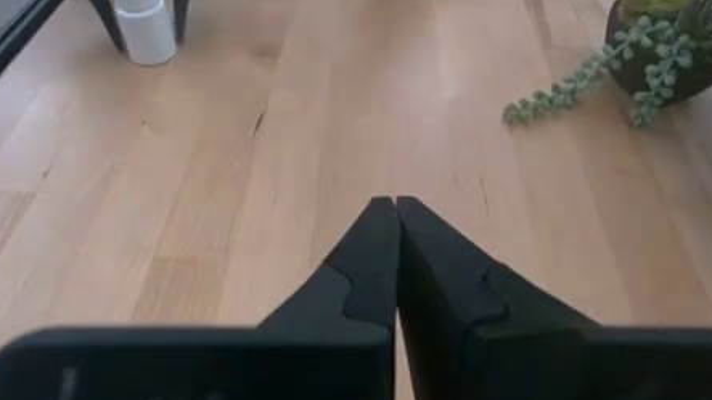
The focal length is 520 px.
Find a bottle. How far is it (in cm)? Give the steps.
Position in the image: (143, 18)
Opposite edges: (119, 25), (166, 10)
Apparent span = sqrt((166 - 119)^2 + (25 - 10)^2) = 49 px
True span ≈ 4.0 cm
Distance = focal length * true span / apparent span = 520 * 4.0 / 49 = 42.4 cm
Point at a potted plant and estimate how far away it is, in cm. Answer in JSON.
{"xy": [675, 47], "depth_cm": 36.7}
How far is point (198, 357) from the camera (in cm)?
3.4
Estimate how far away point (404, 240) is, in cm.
8.8
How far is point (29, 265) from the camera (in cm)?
31.0
